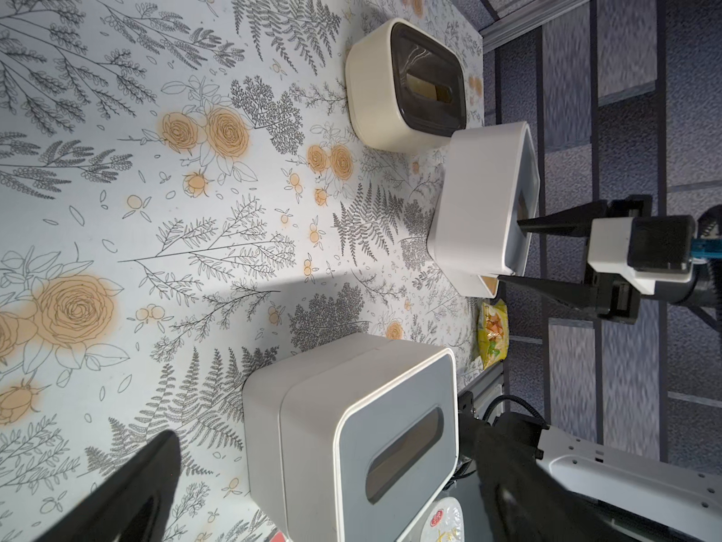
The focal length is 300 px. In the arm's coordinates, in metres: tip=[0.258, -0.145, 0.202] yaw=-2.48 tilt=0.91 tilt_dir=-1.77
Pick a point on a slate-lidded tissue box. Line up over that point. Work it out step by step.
Slate-lidded tissue box: at (351, 411)
Where the gripper would land: (150, 355)
Error right in the picture ≈ 0.090 m
Error up in the picture ≈ -0.029 m
Picture right, in the arm's axes = (cos(yaw), sin(yaw)) = (cos(-2.48), sin(-2.48)) = (-0.789, -0.614)
Picture up, in the arm's axes = (-sin(yaw), cos(yaw)) = (0.614, -0.789)
Move = error right × picture right + error up × picture up = 0.090 × (-0.789, -0.614) + (-0.029) × (0.614, -0.789) = (-0.089, -0.032) m
Target = tip + move = (0.258, -0.145) + (-0.089, -0.032) = (0.169, -0.177) m
Distance to move = √((-0.089)² + (-0.032)²) = 0.095 m
Lined up to begin with (within 0.02 m)? 0.095 ≥ 0.02, so no
